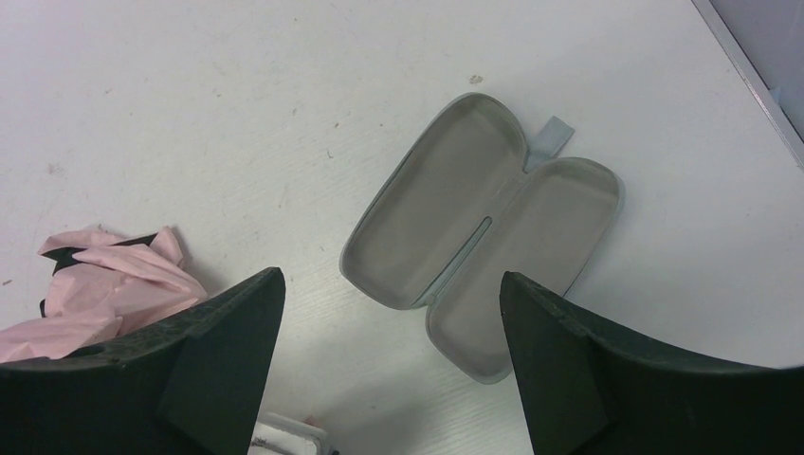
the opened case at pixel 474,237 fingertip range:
0.20 m
